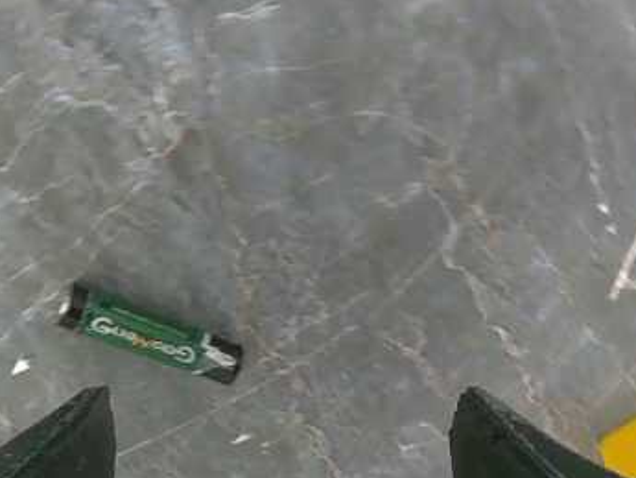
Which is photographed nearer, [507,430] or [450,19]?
[507,430]

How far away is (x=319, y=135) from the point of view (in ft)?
0.593

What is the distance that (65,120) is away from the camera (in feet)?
0.528

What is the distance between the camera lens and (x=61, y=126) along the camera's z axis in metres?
0.161

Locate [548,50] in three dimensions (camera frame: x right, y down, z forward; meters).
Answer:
(0.054, -0.044, 0.194)

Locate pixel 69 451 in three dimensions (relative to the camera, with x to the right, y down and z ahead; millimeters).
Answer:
(-36, 31, 112)

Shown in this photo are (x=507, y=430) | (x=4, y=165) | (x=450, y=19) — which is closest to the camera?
(x=507, y=430)

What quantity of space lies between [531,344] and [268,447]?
3.08 inches

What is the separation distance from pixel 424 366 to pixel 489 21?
0.285 feet

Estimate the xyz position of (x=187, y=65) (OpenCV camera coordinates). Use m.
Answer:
(-0.027, -0.035, 0.166)

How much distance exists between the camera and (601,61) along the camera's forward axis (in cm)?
19.9

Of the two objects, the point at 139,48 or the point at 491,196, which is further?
the point at 491,196

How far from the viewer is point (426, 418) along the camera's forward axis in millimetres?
216

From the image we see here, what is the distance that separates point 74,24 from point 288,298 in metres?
0.076

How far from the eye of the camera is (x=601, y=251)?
0.219 m

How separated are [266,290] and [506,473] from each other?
0.297 feet

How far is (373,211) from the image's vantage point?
0.627 feet

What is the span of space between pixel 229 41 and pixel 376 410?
0.334ft

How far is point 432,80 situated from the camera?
0.186 metres

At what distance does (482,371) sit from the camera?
0.714 ft

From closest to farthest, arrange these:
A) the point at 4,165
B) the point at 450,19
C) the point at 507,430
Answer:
1. the point at 507,430
2. the point at 4,165
3. the point at 450,19

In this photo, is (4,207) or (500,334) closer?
(4,207)

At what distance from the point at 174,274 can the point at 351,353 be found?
0.168ft
